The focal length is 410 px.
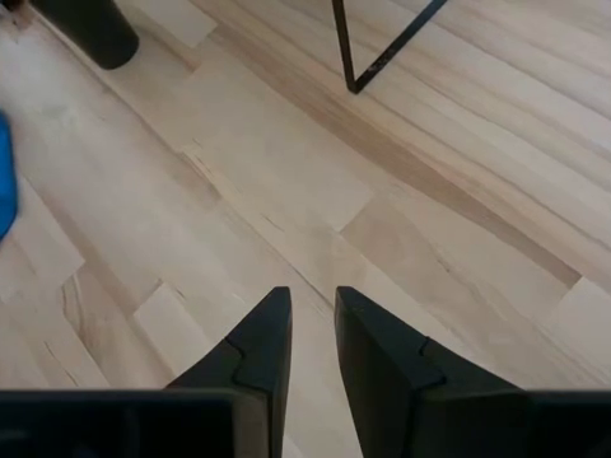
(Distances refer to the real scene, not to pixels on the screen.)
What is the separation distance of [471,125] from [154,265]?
1.006ft

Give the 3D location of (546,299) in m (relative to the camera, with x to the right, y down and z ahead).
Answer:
(0.173, 0.051, 0.308)

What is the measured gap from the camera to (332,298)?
337mm

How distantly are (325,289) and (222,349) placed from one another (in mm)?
273

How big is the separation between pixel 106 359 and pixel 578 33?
1.641ft

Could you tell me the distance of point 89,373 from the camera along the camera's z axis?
1.165 feet

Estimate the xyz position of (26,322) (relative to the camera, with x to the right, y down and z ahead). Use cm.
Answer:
(-27.2, 9.1, 38.4)

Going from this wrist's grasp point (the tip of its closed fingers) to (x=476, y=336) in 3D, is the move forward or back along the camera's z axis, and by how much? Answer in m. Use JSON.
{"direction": "forward", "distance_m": 0.199}

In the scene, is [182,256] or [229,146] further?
[229,146]

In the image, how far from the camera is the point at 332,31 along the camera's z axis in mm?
422

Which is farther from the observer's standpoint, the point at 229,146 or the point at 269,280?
the point at 229,146

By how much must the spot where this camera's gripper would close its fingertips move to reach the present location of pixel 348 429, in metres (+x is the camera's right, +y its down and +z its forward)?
(0.027, 0.127, 0.194)

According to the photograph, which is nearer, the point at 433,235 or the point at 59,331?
the point at 433,235

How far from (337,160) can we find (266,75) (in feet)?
0.413

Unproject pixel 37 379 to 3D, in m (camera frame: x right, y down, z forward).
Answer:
(-0.246, 0.139, 0.363)

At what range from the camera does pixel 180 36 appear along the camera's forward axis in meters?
0.464

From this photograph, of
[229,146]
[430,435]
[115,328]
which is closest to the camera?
[430,435]

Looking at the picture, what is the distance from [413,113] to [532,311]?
0.189 m

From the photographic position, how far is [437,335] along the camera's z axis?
0.313 meters

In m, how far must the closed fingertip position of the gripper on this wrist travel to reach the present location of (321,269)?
0.238

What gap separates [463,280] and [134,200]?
0.310 metres

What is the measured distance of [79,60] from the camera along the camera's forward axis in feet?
1.597

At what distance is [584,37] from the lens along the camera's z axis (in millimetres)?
368

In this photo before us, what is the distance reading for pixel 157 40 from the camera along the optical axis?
0.470 meters

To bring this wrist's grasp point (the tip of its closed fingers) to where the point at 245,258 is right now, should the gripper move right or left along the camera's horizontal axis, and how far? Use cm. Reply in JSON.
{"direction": "left", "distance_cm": 5.7}

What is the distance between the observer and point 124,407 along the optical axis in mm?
34

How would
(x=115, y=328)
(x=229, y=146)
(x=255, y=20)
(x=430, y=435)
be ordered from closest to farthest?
1. (x=430, y=435)
2. (x=115, y=328)
3. (x=229, y=146)
4. (x=255, y=20)
